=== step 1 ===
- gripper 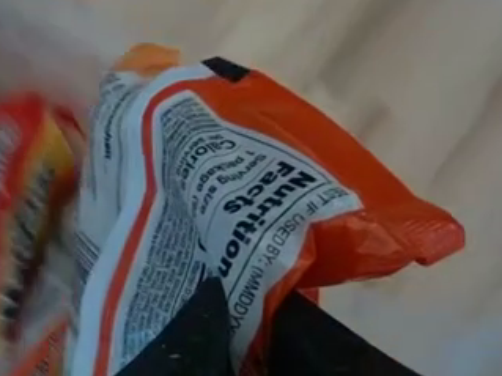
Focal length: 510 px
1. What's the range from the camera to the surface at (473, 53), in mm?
435 mm
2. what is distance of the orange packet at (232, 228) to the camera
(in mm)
98 mm
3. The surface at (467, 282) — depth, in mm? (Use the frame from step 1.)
468 mm
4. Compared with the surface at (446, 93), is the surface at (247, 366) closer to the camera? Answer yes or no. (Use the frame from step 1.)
yes
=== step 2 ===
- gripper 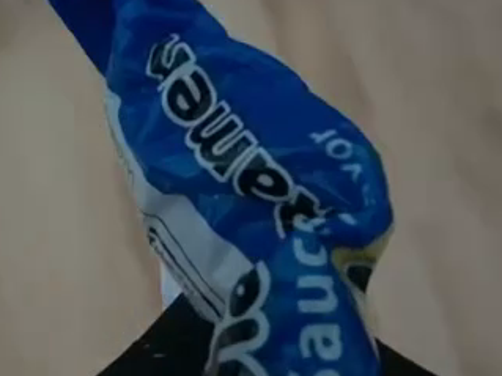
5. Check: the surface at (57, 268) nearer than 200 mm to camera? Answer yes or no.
no
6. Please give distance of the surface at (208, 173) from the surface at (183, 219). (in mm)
8 mm
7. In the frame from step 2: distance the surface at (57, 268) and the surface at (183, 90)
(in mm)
274 mm
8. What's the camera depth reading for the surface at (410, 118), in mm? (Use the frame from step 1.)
418 mm
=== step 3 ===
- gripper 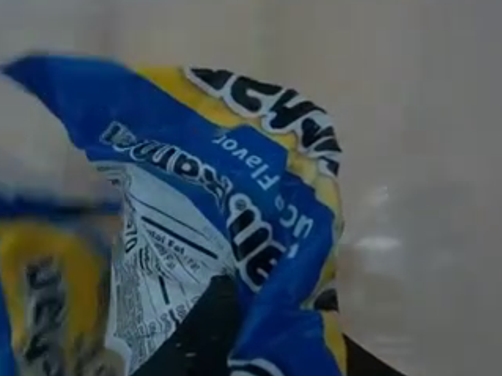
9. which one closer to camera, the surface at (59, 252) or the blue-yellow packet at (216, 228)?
the blue-yellow packet at (216, 228)
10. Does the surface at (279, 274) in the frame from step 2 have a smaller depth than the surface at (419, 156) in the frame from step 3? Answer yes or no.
yes
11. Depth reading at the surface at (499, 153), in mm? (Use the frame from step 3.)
246 mm
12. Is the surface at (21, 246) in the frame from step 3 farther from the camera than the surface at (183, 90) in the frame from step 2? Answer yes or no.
yes
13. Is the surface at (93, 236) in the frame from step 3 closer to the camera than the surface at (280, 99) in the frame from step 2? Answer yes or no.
no
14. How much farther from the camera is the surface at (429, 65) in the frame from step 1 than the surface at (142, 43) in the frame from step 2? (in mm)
325 mm
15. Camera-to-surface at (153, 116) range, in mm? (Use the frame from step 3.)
117 mm
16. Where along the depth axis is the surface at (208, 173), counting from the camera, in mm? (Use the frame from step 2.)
77 mm
